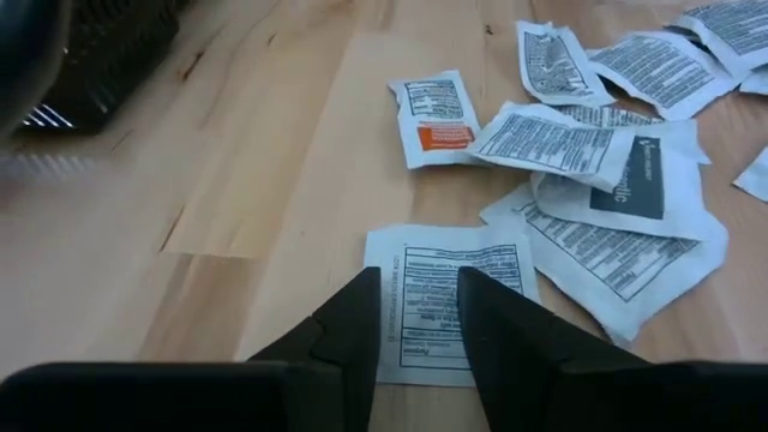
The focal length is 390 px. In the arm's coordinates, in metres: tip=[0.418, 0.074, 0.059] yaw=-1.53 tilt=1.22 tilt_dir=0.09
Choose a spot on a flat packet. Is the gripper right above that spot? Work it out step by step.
Flat packet: at (423, 255)
Where the gripper would land: (422, 291)
Offset right in the picture ≈ 0.001 m
Offset up in the picture ≈ 0.013 m
Picture right, in the arm's axes = (cos(yaw), sin(yaw)) = (cos(-1.53), sin(-1.53)) = (0.041, -0.999)
Picture up, in the arm's axes = (-sin(yaw), cos(yaw)) = (0.999, 0.041)
Move = offset right · picture right + offset up · picture up = 0.001 · (0.041, -0.999) + 0.013 · (0.999, 0.041) = (0.013, 0.000) m
Goal = tip + move = (0.418, 0.074) + (0.013, 0.000) = (0.431, 0.074) m
Distance to move = √(0.013² + 0.000²) = 0.013 m
Lined up (within 0.02 m)? 0.013 < 0.02, so yes
